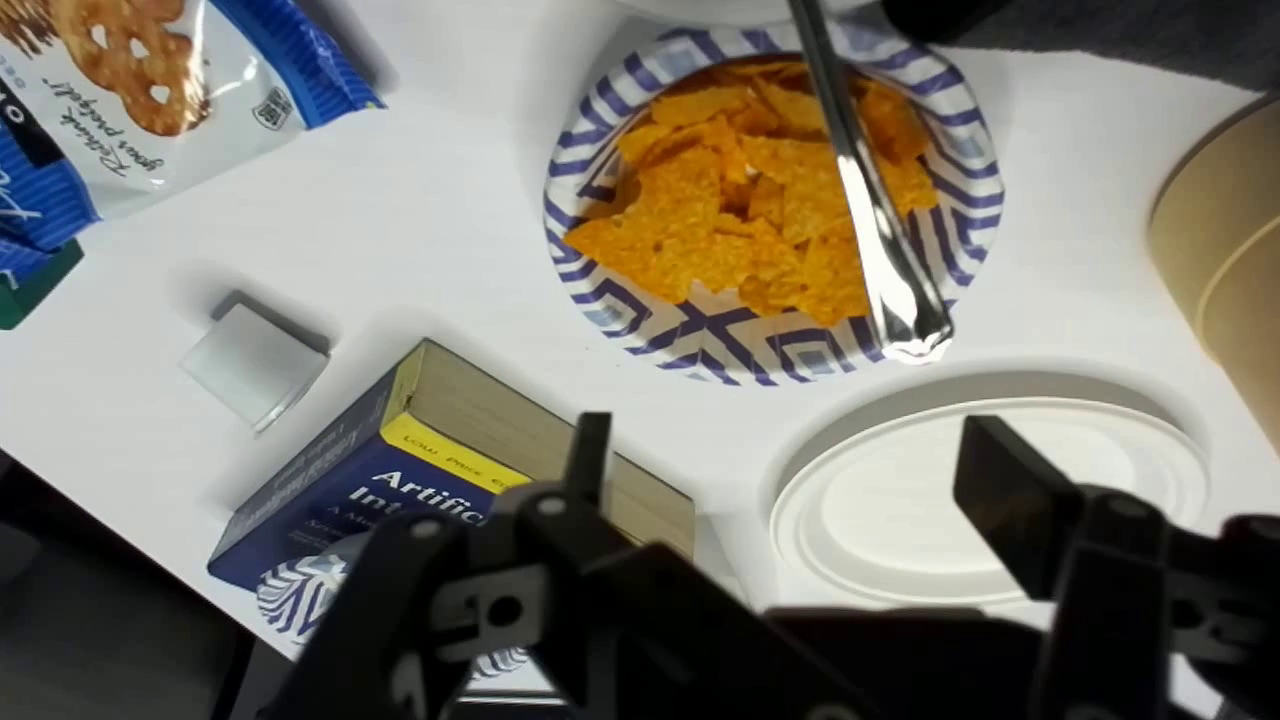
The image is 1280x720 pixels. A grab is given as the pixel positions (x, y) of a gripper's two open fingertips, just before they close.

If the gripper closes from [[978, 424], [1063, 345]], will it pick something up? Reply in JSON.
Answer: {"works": true}

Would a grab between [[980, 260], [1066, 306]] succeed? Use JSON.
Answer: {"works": false, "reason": "misses"}

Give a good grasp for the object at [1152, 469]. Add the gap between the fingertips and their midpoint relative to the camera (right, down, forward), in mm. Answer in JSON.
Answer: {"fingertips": [[782, 438], [856, 467]], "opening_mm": 47, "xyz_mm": [91, 47, 385]}

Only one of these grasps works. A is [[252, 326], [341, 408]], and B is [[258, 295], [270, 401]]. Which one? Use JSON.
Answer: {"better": "B", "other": "slips"}

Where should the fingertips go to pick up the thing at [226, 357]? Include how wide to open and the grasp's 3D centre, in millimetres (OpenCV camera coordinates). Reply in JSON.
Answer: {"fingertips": [[167, 312], [348, 385]], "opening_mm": 80, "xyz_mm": [-176, -6, 336]}

